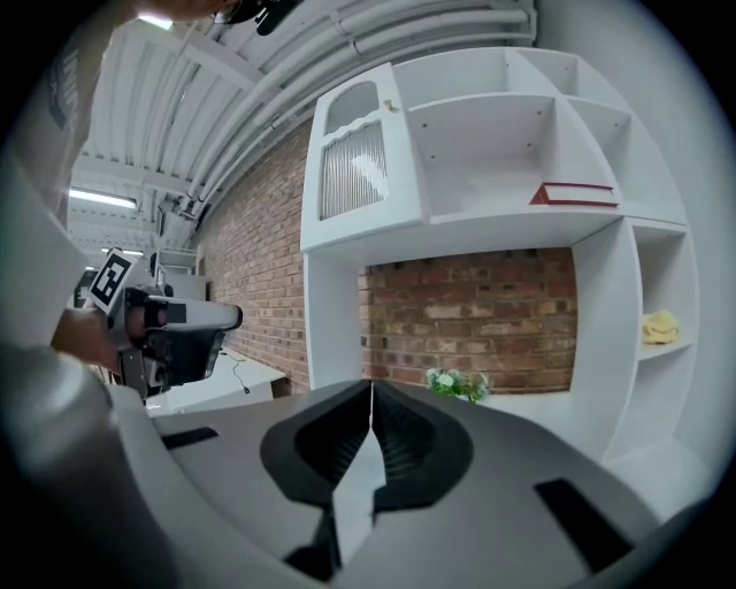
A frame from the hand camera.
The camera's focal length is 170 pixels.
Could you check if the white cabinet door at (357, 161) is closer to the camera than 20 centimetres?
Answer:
no
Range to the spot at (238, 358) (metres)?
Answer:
About 1.078 metres.
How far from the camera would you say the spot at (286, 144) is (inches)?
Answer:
40.0 inches from the camera.
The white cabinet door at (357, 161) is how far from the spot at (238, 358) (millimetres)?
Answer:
About 1447 millimetres.
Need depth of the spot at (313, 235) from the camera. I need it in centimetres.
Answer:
About 38.6 centimetres from the camera.
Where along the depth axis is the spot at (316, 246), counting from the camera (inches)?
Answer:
Maybe 15.2 inches.
